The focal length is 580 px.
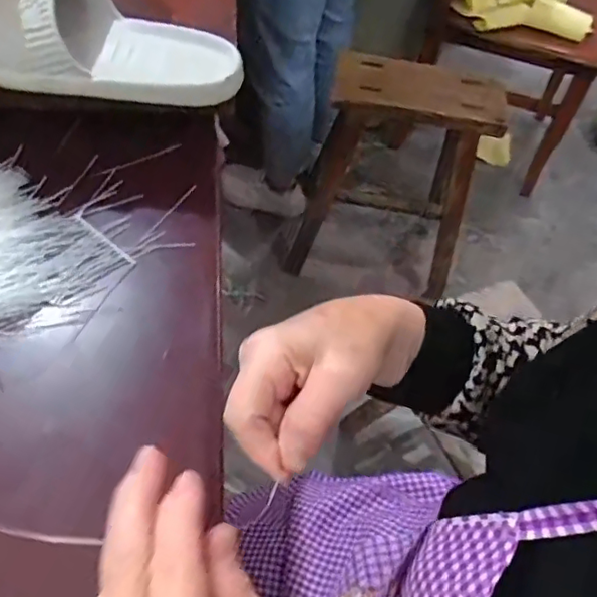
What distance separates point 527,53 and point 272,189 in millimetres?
708

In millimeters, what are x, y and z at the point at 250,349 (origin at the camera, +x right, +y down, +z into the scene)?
(-26, 28, 310)

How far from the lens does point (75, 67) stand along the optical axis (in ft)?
1.512

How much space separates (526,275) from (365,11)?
0.838 m

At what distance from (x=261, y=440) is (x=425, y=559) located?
10.4cm

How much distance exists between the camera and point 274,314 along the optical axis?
1.403 metres

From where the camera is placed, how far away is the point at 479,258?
1.542 meters

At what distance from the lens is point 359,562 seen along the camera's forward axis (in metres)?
0.530

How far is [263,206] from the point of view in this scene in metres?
1.596

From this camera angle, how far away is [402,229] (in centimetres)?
155.3

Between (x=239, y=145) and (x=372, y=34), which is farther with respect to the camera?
(x=372, y=34)

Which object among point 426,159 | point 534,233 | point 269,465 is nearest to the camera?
point 269,465

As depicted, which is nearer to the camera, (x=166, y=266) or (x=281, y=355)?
(x=281, y=355)

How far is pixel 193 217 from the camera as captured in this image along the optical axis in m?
0.522

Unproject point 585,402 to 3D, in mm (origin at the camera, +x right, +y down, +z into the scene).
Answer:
(131, 48, 275)

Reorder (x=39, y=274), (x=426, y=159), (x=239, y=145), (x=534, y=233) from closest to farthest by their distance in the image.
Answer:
1. (x=39, y=274)
2. (x=239, y=145)
3. (x=534, y=233)
4. (x=426, y=159)

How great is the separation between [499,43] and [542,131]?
39.9 centimetres

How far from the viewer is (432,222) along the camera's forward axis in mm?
1506

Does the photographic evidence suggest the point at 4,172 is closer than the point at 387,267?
Yes

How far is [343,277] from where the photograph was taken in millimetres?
1514

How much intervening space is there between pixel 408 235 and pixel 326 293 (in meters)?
0.274

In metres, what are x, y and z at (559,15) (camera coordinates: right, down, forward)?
(0.637, -0.696, 1.455)

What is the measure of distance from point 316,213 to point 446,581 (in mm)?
1322
